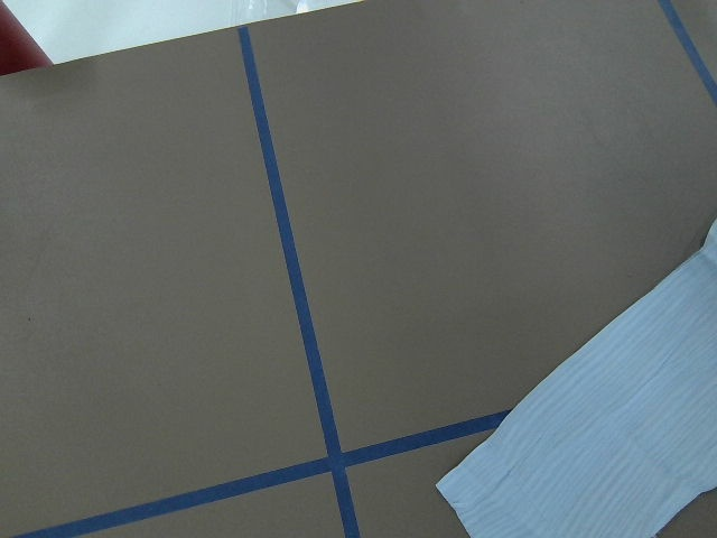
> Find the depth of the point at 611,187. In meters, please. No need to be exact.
That's 0.43m.
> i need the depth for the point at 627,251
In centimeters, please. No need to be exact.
The depth is 42cm.
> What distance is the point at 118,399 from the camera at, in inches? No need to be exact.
That's 15in.
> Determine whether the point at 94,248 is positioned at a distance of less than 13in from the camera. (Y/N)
N
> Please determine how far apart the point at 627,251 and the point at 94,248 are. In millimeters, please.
~430mm
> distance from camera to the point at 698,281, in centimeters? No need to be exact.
The depth is 41cm.
